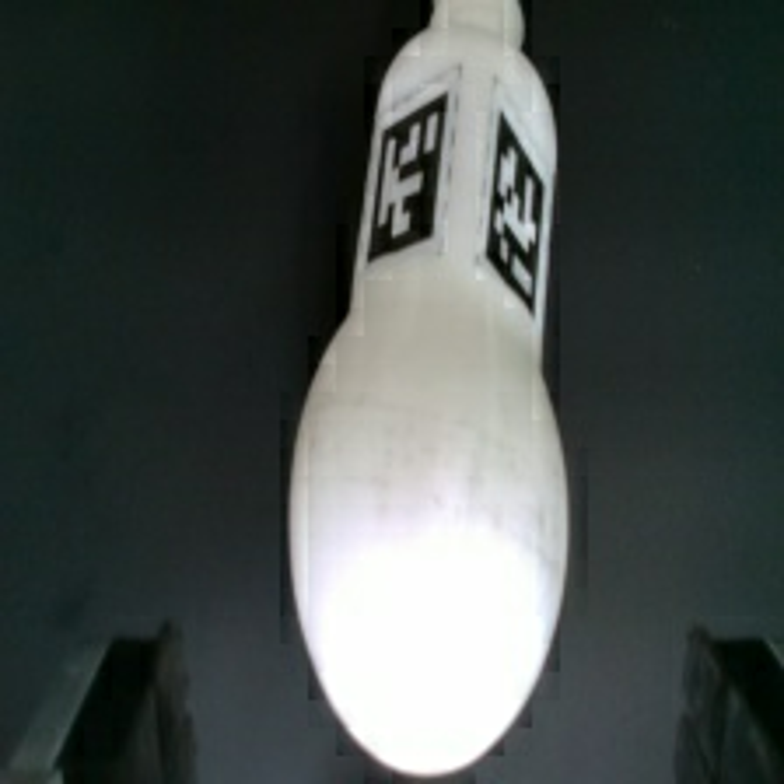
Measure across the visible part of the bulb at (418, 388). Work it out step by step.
Physical size ≈ 4.6 cm
Edges: (313, 388), (544, 388)
Apparent size = 544 − 313 = 231 px
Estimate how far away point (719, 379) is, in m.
0.17
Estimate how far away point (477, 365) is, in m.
0.10
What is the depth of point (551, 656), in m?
0.16
